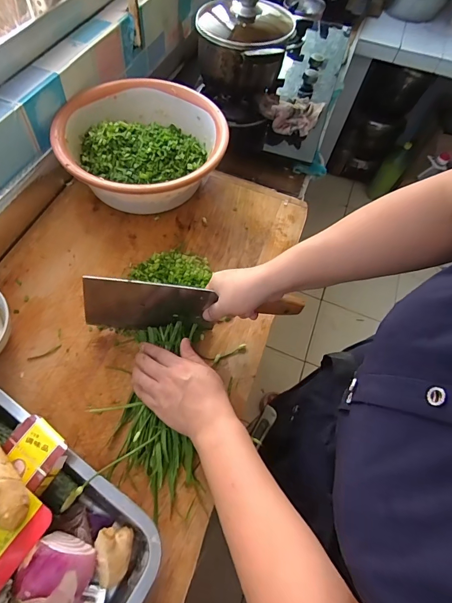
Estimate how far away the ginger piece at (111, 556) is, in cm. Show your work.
Edges: (117, 524), (104, 588)
Physical size ~ 6.6 cm
Size in the image = sqrt((117 - 104)**2 + (588 - 524)**2) = 65 px
Focal length ~ 350 px
Distance from the camera = focal length * physical size / size in the image = 350 * 6.6 / 65 = 35.5 cm
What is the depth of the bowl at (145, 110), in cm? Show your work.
Edges: (49, 139), (229, 139)
Physical size ~ 32.6 cm
Size in the image = 229 - 49 = 180 px
Distance from the camera = focal length * physical size / size in the image = 350 * 32.6 / 180 = 63.4 cm
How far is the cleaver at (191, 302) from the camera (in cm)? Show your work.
Edges: (83, 294), (299, 313)
Physical size ~ 29.9 cm
Size in the image = sqrt((299 - 83)**2 + (313 - 294)**2) = 217 px
Distance from the camera = focal length * physical size / size in the image = 350 * 29.9 / 217 = 48.2 cm
